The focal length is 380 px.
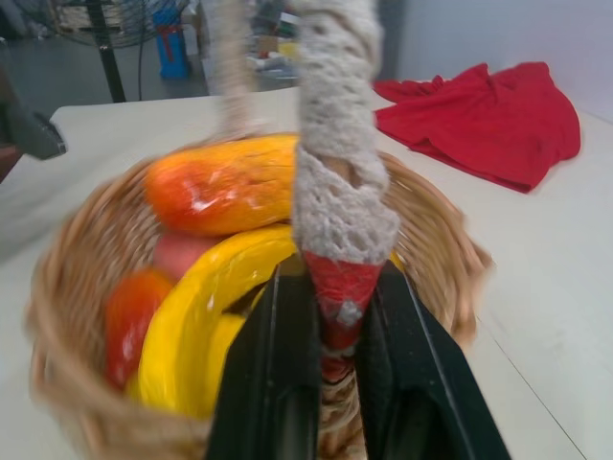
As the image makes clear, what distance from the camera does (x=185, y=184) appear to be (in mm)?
181

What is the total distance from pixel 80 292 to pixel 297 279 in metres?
0.15

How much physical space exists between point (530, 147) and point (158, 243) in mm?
445

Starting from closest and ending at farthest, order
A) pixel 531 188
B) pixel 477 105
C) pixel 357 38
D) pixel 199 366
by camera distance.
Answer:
pixel 357 38
pixel 199 366
pixel 531 188
pixel 477 105

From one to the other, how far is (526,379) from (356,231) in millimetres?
223

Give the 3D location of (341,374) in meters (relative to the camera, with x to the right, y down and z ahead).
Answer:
(0.008, 0.029, 0.075)

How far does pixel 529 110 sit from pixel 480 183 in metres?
0.20

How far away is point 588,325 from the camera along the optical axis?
9.95 inches

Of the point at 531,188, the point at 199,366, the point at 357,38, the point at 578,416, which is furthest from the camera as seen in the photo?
the point at 531,188

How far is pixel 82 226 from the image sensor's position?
17.9 centimetres

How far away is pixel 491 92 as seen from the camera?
56.0 centimetres

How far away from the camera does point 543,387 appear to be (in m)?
0.22

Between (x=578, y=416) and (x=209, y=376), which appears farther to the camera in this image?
(x=578, y=416)

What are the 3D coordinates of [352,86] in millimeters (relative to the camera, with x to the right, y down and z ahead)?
(9, -24, 63)

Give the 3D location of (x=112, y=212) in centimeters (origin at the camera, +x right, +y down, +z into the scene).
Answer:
(-10.0, -0.9, 19.9)

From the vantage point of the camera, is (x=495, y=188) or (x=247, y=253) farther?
(x=495, y=188)

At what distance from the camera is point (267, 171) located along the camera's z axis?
7.27 inches

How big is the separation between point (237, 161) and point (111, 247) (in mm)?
82

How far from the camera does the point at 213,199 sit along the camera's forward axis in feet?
0.59

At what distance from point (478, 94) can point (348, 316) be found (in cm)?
58.8

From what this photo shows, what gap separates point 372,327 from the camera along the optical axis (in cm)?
6.5

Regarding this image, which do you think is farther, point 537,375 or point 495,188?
point 495,188

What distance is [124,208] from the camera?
0.672 feet
